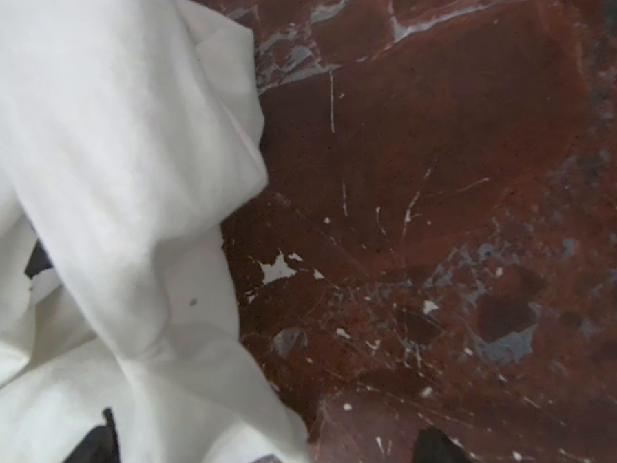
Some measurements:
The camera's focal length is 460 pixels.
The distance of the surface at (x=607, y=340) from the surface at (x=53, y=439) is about 6.7 in.
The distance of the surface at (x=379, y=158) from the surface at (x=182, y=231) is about 3.6 in.
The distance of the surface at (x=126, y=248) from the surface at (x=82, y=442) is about 1.4 in.
